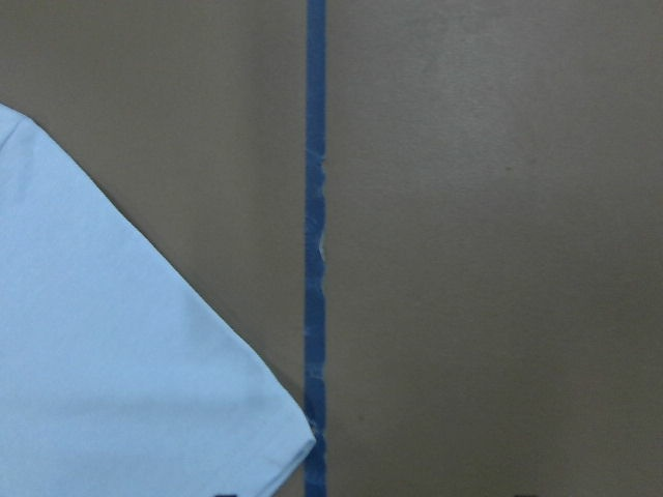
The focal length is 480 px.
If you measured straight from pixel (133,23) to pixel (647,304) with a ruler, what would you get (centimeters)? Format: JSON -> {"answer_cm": 29}
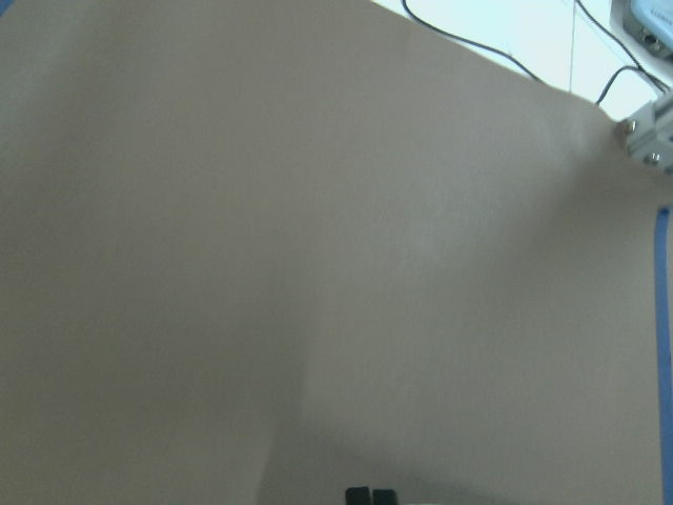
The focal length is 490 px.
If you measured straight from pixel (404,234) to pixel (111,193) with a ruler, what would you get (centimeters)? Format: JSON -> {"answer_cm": 14}
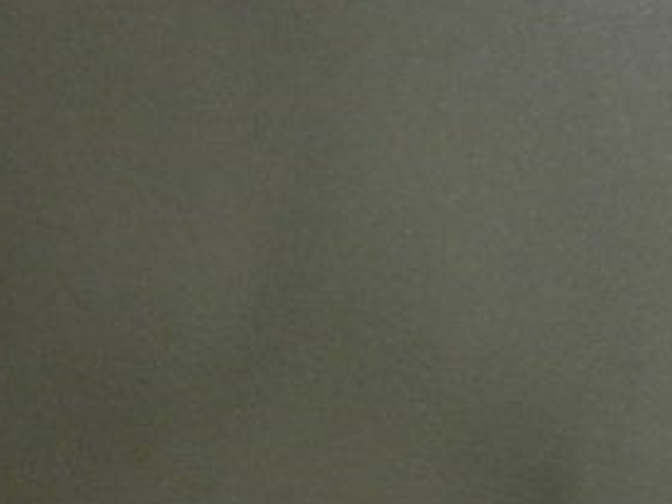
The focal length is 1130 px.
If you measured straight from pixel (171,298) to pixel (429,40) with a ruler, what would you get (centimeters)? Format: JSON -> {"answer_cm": 6}
